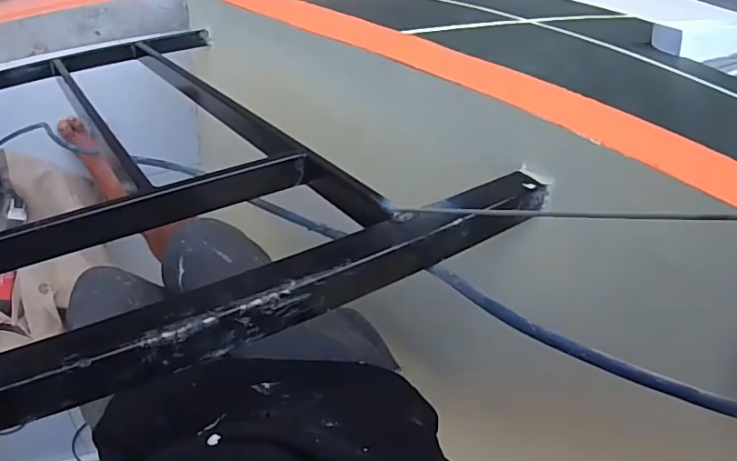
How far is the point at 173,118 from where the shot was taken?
1.237 m

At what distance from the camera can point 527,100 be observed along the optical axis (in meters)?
0.498

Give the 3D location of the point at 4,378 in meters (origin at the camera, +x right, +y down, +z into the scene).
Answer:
(-0.201, 0.088, 0.259)

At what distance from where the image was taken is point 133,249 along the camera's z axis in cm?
114.8

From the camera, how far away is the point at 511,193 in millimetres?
476

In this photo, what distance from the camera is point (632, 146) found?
1.397ft

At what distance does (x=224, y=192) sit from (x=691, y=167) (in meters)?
0.399

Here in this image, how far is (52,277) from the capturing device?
1.036 metres

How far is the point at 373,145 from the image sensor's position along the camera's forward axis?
61.3 cm

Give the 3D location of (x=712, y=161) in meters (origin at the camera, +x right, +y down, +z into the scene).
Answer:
(0.288, -0.050, 0.399)

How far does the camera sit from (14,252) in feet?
1.322

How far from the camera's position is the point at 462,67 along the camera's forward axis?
567 millimetres

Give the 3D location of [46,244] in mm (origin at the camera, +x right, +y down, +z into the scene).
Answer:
(-262, 16, 405)

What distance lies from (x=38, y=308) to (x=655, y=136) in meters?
1.100
